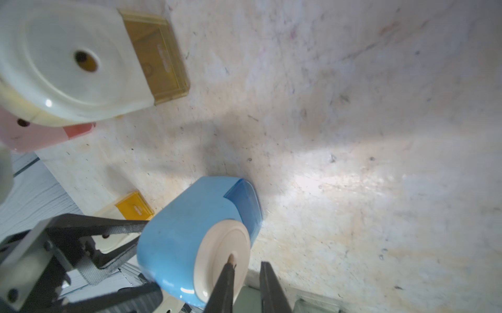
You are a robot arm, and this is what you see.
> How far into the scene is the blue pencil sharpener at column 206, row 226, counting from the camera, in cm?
11.4 cm
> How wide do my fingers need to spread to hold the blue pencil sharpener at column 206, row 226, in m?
0.076 m
